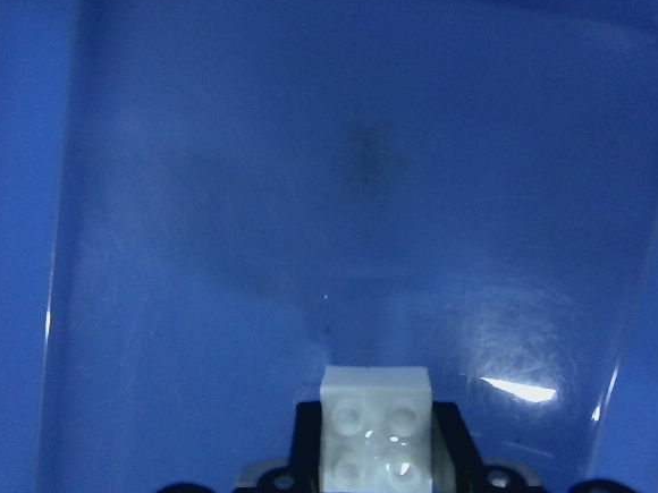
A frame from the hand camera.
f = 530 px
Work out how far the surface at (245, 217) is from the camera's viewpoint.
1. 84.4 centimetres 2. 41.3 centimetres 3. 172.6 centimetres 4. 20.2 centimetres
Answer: 4
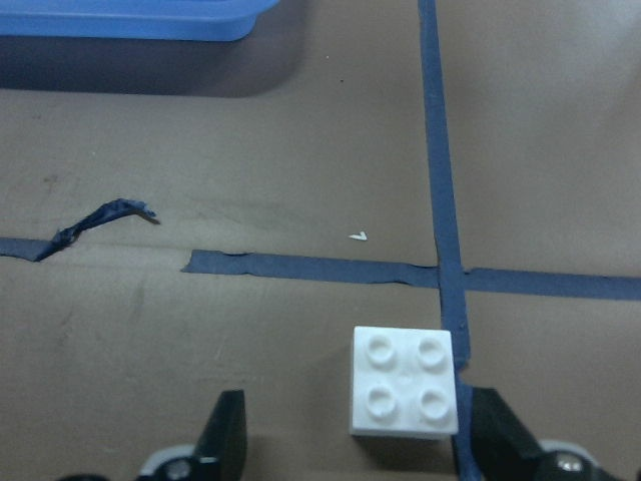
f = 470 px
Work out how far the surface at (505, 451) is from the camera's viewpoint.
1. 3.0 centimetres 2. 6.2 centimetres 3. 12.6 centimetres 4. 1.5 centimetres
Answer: 3
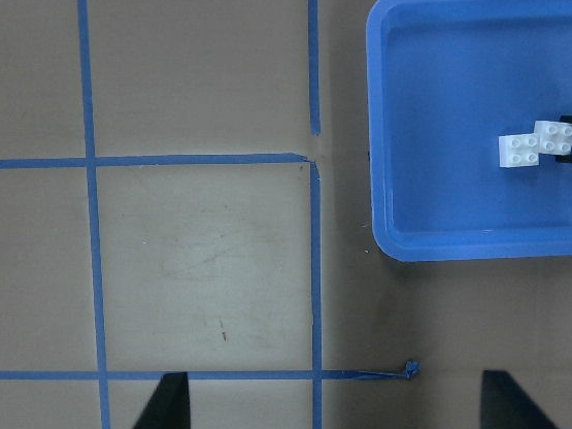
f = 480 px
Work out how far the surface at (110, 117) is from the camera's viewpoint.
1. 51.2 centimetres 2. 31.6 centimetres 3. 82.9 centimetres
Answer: 1
